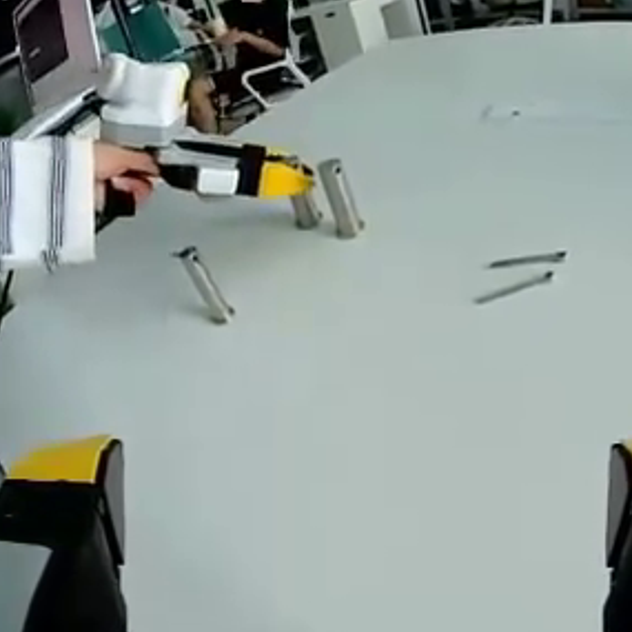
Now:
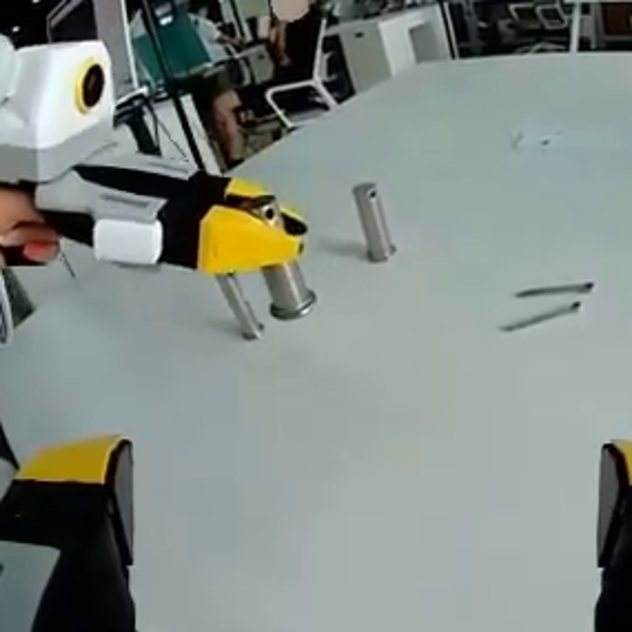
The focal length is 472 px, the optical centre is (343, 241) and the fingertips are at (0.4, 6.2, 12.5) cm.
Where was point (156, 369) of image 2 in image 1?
[131, 359]
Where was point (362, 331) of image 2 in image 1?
[333, 307]
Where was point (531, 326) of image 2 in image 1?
[504, 297]
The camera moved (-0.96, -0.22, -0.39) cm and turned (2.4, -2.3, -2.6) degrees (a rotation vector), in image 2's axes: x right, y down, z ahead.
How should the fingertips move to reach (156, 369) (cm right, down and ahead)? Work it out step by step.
In image 1: (131, 359)
Lens distortion: too large to triangulate
Depth by eye ≈ 34.2 cm
Right of the camera ≈ -14.8 cm
Down from the camera ≈ 10.1 cm
From the fingertips = (right, down, depth) - fingertips = (-14.8, 10.1, 34.2) - (0.4, 6.2, 12.5) = (-15.2, 3.9, 21.7) cm
Would the fingertips close on that exact spot? no
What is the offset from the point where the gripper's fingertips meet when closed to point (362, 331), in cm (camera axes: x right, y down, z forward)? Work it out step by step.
In image 1: (333, 307)
Lens distortion: small
Without the rotation = (333, 307) rotated by (-2.4, 2.3, 2.6) degrees = (348, 327)
Shift in x = 348 - 362 = -14 px
Pixels from centre = 348 - 343 = 5 px
Depth = (focal length · move right - pixels from centre · move ahead) / shift = (472 · (-0.96) - 5 · (-0.39)) / (-14) = (-453.12 - (-1.95)) / (-14) = -451.17 / (-14) = 32.2 cm
Right of the camera = (x - centre x) · depth / focal length = (362 - 343) · 32.2 / 472 = 1.3 cm
Down from the camera = (y - centre y) · depth / focal length = (331 - 241) · 32.2 / 472 = 6.1 cm
From the fingertips = (right, down, depth) - fingertips = (1.3, 6.1, 32.2) - (0.4, 6.2, 12.5) = (0.9, -0.1, 19.7) cm
Would the fingertips close on that exact spot? no
